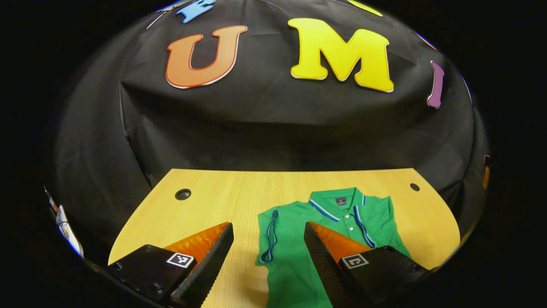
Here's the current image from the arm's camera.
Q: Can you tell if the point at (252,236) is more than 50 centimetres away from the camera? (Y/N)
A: N.
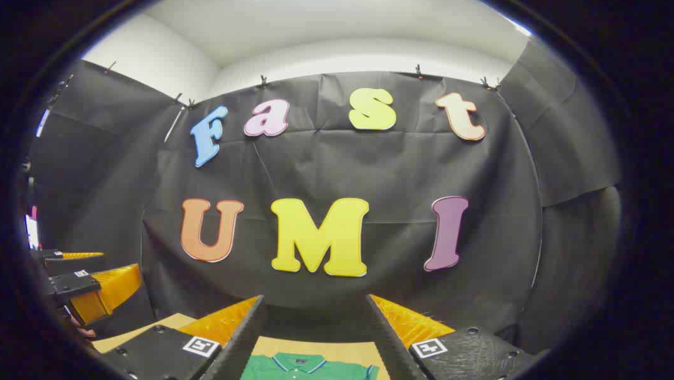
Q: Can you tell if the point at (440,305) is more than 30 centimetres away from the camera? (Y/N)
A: Y.
